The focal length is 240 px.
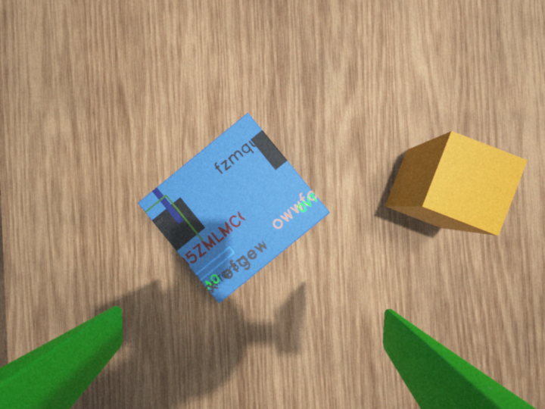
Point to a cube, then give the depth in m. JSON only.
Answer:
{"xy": [457, 184], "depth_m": 0.139}

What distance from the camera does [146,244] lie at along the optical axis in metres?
0.186

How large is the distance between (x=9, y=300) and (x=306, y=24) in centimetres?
31.6

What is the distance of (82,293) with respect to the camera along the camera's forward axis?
187mm

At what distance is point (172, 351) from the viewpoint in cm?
18.6

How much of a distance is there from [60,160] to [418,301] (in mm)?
298

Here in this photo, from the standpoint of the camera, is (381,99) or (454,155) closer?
(454,155)

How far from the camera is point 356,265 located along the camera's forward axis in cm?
18.5

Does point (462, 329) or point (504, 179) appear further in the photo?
point (462, 329)

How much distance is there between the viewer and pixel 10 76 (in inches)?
7.40

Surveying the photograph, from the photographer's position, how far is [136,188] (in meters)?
0.187

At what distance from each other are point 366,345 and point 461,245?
107 millimetres

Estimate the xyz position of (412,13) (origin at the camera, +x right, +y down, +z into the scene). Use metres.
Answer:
(0.109, -0.148, 0.186)

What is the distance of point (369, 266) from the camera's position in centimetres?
18.5

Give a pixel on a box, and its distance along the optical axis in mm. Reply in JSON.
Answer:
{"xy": [233, 207], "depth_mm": 163}

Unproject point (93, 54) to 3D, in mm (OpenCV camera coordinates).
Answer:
(-140, -118, 188)

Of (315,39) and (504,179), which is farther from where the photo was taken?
(315,39)

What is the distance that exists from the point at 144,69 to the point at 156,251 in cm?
14.2

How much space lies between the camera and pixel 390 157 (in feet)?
0.609
